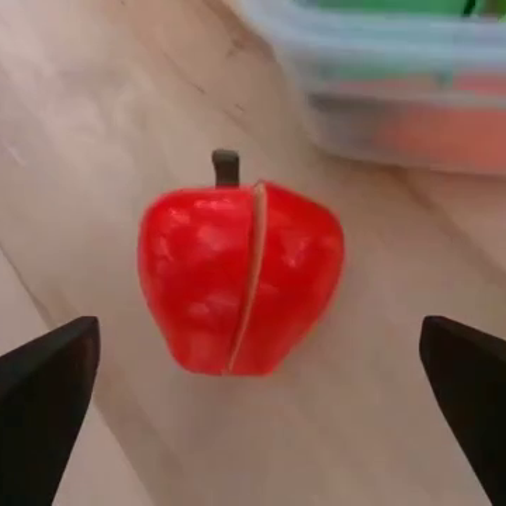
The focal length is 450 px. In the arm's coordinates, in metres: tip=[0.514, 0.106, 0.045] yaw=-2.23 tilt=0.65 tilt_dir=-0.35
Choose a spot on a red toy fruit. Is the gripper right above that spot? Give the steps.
Red toy fruit: at (239, 276)
Going straight down, the gripper lands at: (269, 334)
Gap right in the picture ~ -0.007 m
Gap up in the picture ~ 0.014 m
Picture right, in the arm's axes = (cos(yaw), sin(yaw)) = (cos(-2.23), sin(-2.23)) = (-0.612, -0.790)
Picture up, in the arm's axes = (-sin(yaw), cos(yaw)) = (0.790, -0.612)
Move = gap right * picture right + gap up * picture up = -0.007 * (-0.612, -0.790) + 0.014 * (0.790, -0.612) = (0.015, -0.003) m
New position = tip + move = (0.514, 0.106) + (0.015, -0.003) = (0.529, 0.103) m
Distance to move = sqrt(0.015**2 + (-0.003)**2) = 0.015 m
Lined up (within 0.02 m)? 0.015 < 0.02, so yes
